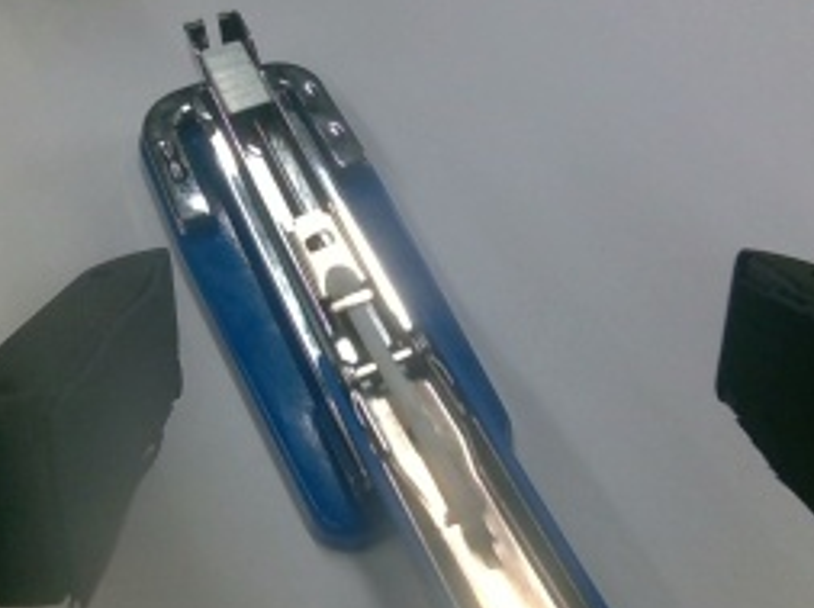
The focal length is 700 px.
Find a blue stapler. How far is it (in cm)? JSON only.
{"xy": [374, 400], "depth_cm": 13.5}
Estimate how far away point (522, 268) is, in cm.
19.0
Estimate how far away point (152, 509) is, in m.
0.152
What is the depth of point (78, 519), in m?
0.066
